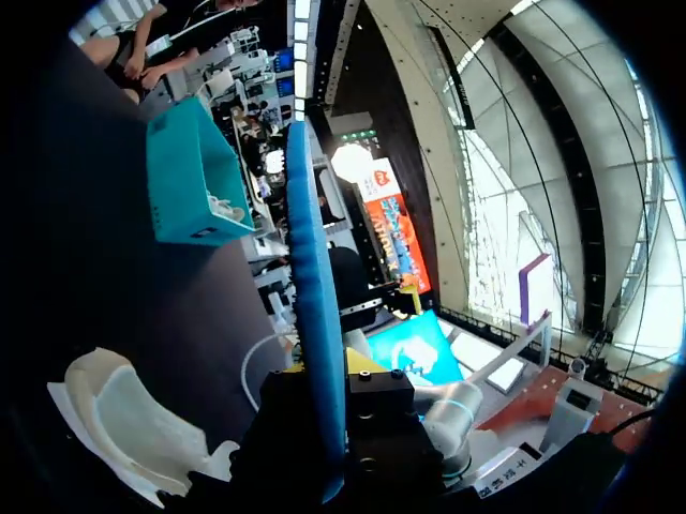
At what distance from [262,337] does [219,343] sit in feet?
1.132

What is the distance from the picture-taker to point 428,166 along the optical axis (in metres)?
5.093

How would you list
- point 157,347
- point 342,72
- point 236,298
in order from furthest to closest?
point 342,72 → point 236,298 → point 157,347

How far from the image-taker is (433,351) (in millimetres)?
1624

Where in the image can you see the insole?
[311, 312]

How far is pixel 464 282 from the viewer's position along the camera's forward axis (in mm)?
5683

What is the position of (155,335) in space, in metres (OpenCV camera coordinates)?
(-0.295, 0.117, 0.258)

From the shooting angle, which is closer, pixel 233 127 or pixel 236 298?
pixel 236 298

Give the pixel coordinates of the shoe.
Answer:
[128, 428]

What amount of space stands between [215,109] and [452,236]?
582.9 centimetres

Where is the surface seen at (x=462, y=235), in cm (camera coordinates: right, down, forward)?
(320.9, -71.9, 536.0)

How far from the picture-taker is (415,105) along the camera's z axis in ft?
14.651

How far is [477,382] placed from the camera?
5.611 ft

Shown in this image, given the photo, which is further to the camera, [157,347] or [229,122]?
[229,122]

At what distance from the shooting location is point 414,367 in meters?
1.589

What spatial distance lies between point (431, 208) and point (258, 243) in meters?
4.663

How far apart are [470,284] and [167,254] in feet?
21.035

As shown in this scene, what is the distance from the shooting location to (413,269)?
21.845 feet

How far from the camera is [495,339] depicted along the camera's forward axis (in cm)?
424.9
